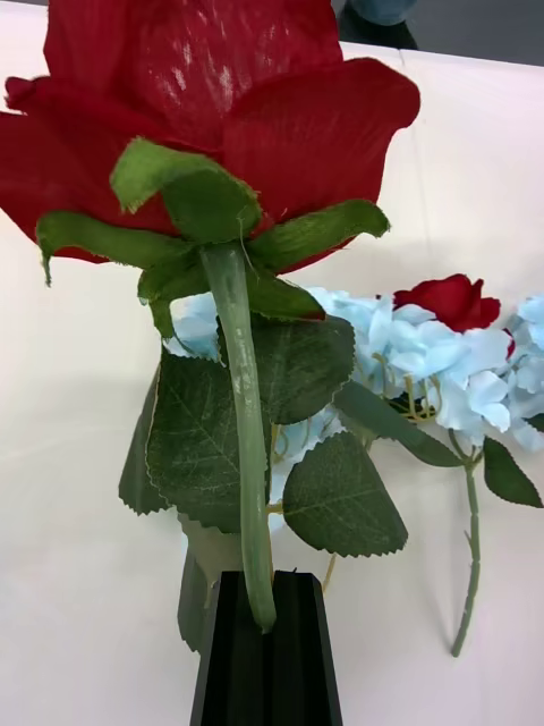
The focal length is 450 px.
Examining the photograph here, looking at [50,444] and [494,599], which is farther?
[494,599]

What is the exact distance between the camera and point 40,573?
0.28 metres

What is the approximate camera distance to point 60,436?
0.944 feet

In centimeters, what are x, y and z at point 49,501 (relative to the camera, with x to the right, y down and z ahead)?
(-14.1, 8.9, 28.3)

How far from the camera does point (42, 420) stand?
0.28m

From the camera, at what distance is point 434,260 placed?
1.237 ft

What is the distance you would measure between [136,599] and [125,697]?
2.45 inches

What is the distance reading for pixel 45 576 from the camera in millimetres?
280

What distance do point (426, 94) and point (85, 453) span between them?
0.41 metres

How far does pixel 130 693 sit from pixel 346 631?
15.6 cm

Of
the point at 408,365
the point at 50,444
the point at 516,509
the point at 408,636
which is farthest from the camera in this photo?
the point at 516,509

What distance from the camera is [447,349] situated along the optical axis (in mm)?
250

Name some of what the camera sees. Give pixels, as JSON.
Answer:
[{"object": "red rose stem", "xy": [248, 454]}]

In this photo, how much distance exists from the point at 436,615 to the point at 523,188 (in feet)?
1.26

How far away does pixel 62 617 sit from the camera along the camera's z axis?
0.922ft

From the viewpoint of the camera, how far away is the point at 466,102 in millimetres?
398

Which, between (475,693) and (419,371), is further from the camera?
(475,693)

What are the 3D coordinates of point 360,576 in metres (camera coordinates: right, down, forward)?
(0.070, 0.164, 0.340)
